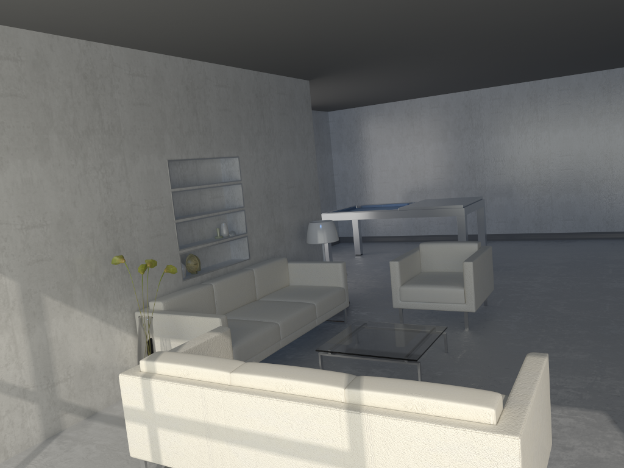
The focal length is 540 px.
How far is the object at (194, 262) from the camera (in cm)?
467.2
